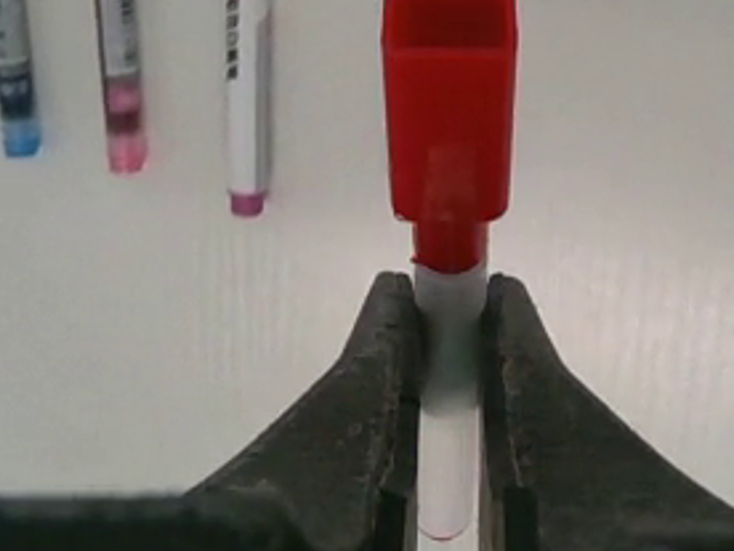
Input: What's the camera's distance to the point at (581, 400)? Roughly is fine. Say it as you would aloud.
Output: ninety-seven millimetres
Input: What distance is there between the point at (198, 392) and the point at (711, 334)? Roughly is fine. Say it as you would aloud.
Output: one hundred fifty-six millimetres
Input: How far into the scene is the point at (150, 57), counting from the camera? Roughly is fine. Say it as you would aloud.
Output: two hundred eighty millimetres
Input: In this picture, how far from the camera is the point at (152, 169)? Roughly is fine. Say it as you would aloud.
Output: two hundred ninety-six millimetres
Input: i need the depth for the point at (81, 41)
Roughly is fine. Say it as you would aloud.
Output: two hundred eighty-seven millimetres
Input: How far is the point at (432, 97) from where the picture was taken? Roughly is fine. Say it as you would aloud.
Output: one hundred two millimetres
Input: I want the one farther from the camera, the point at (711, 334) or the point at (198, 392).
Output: the point at (198, 392)
